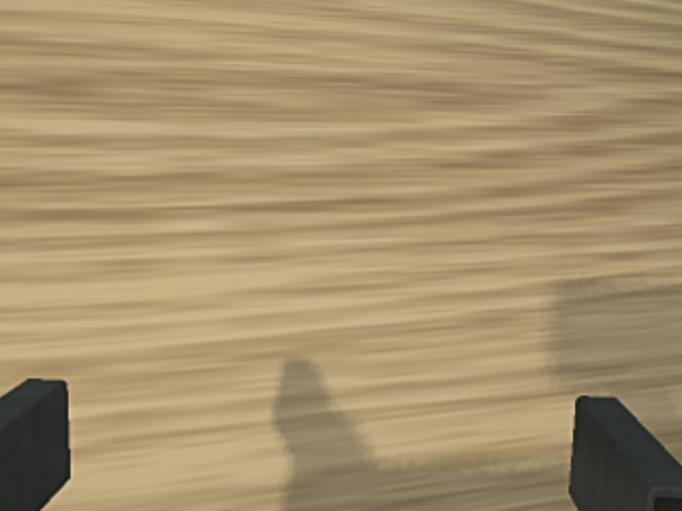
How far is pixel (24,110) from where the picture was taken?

About 32.3 centimeters.

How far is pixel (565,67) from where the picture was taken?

About 40.6 centimeters.

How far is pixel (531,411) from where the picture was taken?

About 31.6 centimeters.

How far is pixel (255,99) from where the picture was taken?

About 35.2 centimeters.

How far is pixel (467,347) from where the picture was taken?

About 32.2 centimeters.

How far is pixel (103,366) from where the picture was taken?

About 28.6 centimeters.

